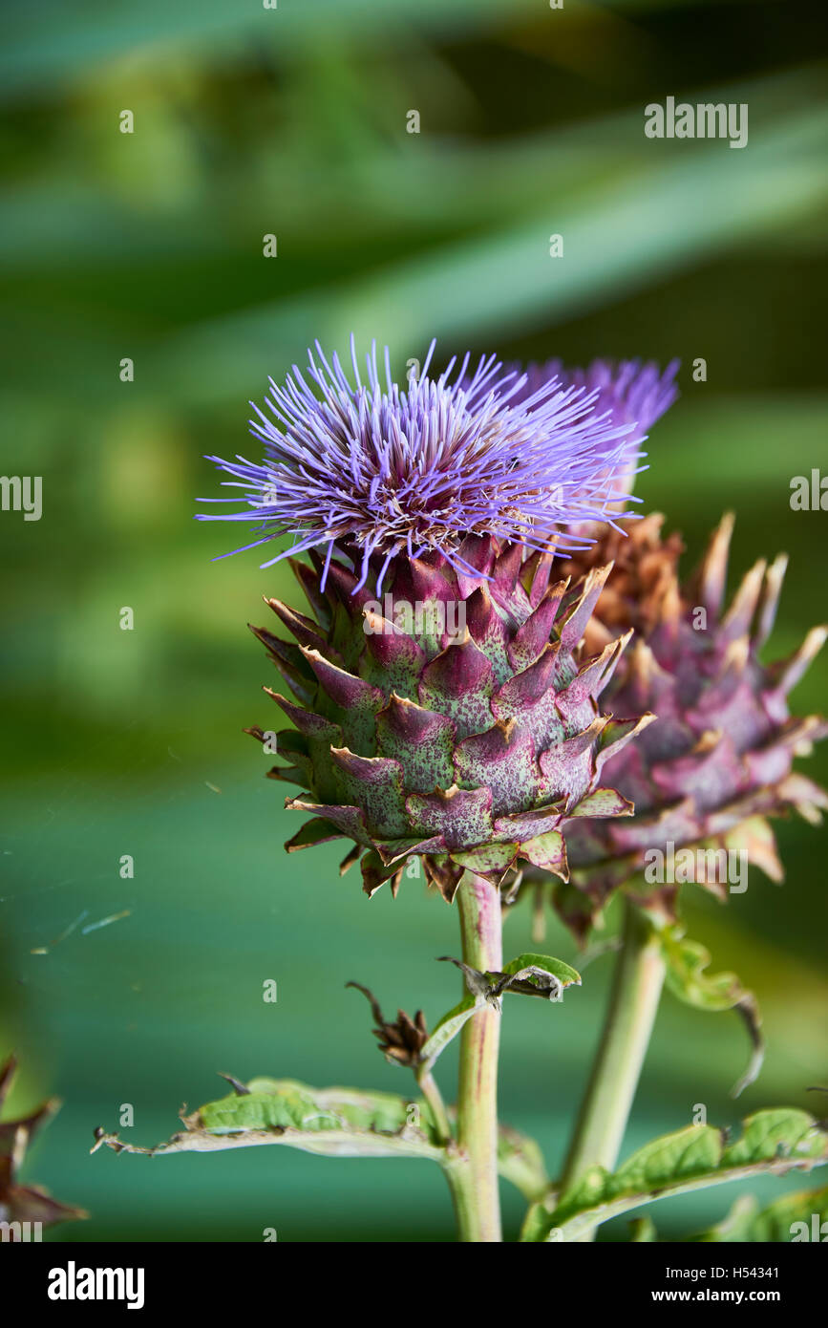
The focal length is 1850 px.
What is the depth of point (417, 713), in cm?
33.8
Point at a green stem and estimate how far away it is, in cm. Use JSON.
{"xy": [477, 1073], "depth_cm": 35.8}
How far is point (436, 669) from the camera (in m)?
0.343
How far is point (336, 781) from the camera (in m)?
0.346
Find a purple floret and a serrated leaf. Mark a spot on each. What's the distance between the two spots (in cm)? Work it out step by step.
Purple floret: at (430, 461), depth ≈ 35.0 cm
Serrated leaf: at (303, 1124), depth ≈ 35.2 cm
Difference across the image ≈ 12.8 cm
Depth difference = 35.2 − 35.0 = 0.2 cm
Total distance = √(difference across the image² + depth difference²) = √(12.8² + 0.2²) = 12.8 cm
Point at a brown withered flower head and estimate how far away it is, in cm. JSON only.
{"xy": [397, 1032], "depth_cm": 34.8}
